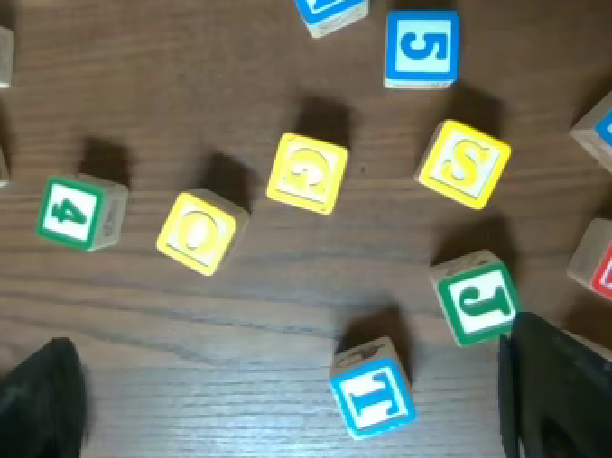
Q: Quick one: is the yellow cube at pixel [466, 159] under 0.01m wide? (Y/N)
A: N.
